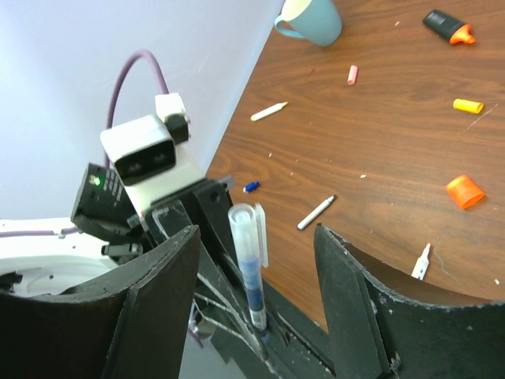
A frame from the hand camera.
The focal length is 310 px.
**Question:** what depth is the white pen near (325, 204) at
[1] 26.8 centimeters [2] 14.4 centimeters [3] 49.8 centimeters
**Answer:** [3] 49.8 centimeters

**Question:** How wide is the orange cap near (463, 191) from the gripper's point of view?
[1] 2.0 centimeters [2] 3.4 centimeters
**Answer:** [2] 3.4 centimeters

**Question:** which one closer to camera, the yellow cap near (467, 106) or the blue pen near (248, 224)?
[1] the yellow cap [2] the blue pen
**Answer:** [2] the blue pen

**Question:** Depth to the orange cap near (463, 191), please.
[1] 19.7 centimeters [2] 34.9 centimeters [3] 11.1 centimeters
**Answer:** [2] 34.9 centimeters

**Question:** Checking: how far is the white pen near (325, 204) from the yellow cap near (467, 106)?
[1] 13.6 centimeters [2] 23.0 centimeters
**Answer:** [2] 23.0 centimeters

